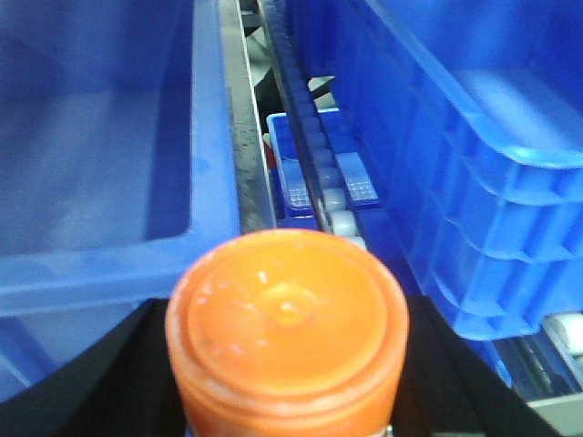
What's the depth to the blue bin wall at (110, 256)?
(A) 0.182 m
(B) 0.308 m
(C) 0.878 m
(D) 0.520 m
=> A
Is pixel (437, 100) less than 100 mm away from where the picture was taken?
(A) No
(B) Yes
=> A
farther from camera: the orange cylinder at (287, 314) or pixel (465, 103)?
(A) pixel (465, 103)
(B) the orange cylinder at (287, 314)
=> A
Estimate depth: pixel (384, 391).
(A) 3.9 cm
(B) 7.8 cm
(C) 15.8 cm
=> B
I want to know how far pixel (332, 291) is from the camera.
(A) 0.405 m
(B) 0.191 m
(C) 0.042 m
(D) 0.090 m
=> D
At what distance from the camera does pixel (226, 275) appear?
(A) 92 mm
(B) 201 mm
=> A
